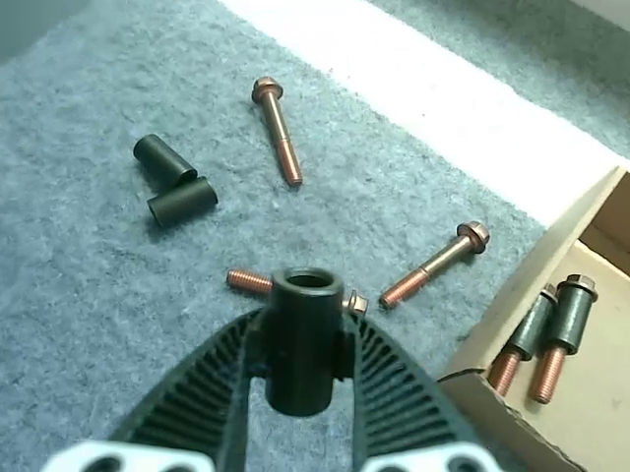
[request] How far away does pixel (325, 306) sit from the point where this was shot? Roughly is fine. Don't use digits.
[reply] eleven centimetres
[request] What's the range from the camera to pixel (286, 391)? Roughly is fine. Don't use digits.
[reply] twelve centimetres
[request] Work out how far pixel (585, 379) is from the camera's viewpoint. Roughly is fine. Don't use digits.
[reply] twenty-four centimetres
[request] What is the distance between the camera and pixel (72, 394)? Roughly is fine. Don't use digits.
[reply] twenty centimetres
[request] Please compute the straight-line distance between pixel (352, 285) and pixel (93, 133). Roughly is fine. Don't use digits.
[reply] eighteen centimetres
